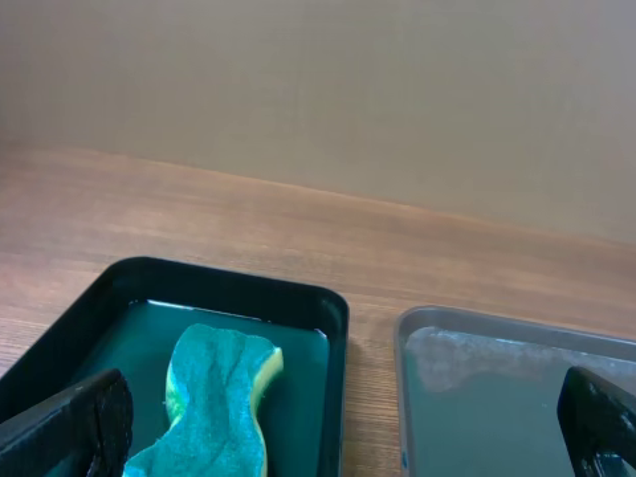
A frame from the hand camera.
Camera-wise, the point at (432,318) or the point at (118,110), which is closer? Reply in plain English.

The point at (432,318) sits closer.

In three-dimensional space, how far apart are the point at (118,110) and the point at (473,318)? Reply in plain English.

I'd say 512 millimeters.

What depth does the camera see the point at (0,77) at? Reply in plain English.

It's 574 millimeters away.

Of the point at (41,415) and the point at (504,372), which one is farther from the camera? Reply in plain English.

It would be the point at (504,372).

